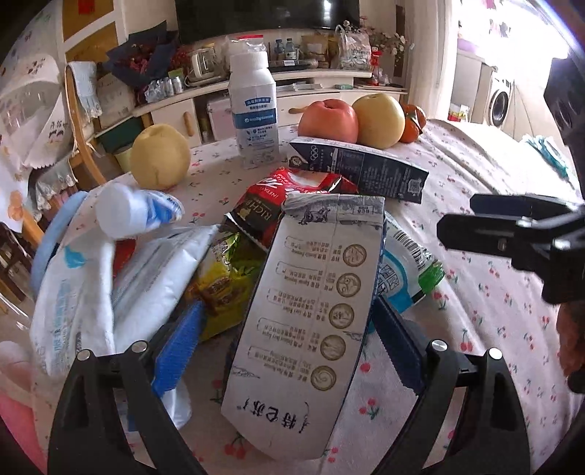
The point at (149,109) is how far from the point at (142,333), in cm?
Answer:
Close to 124.1cm.
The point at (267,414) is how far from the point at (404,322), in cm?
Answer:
Close to 7.2cm.
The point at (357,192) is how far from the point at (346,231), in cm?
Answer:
Close to 8.2cm.
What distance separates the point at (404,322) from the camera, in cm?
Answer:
8.1cm from the camera.
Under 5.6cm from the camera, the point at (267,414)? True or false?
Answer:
False.
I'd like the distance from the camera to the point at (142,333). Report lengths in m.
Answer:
Close to 0.084m.
